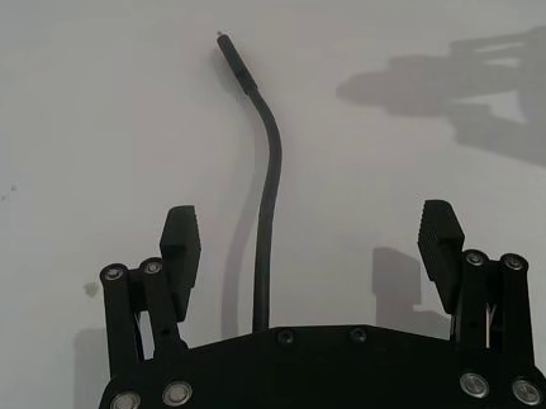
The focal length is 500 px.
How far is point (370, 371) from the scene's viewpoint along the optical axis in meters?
0.108

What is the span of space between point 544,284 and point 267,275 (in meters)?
0.100

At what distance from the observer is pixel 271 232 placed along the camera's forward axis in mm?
195

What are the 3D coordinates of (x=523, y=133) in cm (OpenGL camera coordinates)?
(11.0, 3.1, -21.3)

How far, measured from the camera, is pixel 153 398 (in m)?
0.107

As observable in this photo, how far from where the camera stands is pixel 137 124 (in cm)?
23.6

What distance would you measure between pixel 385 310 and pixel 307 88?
117mm

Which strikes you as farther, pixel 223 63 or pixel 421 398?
pixel 223 63

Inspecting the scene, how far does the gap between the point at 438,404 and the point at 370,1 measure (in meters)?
0.236

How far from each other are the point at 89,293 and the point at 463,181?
0.153 m

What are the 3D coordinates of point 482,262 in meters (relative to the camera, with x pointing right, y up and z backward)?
(0.063, -0.018, -0.148)

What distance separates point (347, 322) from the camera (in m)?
0.173

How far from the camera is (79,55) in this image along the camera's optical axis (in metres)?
0.270

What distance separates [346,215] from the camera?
0.646 feet

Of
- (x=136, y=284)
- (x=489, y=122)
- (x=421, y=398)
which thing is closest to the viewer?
(x=421, y=398)

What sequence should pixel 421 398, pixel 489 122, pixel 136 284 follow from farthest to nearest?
pixel 489 122 → pixel 136 284 → pixel 421 398

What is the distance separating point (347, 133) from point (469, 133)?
0.175 feet

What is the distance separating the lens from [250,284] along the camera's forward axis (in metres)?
0.186

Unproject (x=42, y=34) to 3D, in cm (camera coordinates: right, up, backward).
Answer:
(-13.0, 9.6, -28.4)

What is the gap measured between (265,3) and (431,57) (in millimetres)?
102

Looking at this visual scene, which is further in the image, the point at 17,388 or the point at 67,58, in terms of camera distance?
the point at 67,58

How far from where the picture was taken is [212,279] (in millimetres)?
188

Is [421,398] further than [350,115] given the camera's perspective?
No
